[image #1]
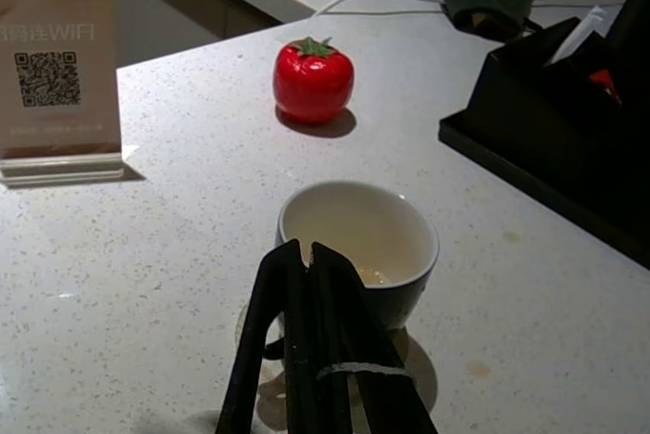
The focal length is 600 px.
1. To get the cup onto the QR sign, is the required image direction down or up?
up
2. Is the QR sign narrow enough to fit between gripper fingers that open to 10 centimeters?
yes
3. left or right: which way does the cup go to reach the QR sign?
left
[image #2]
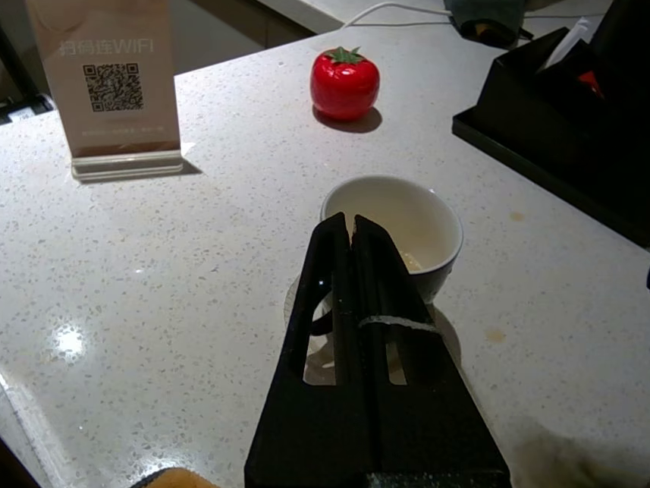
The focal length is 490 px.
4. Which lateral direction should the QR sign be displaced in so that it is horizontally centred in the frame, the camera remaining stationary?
right
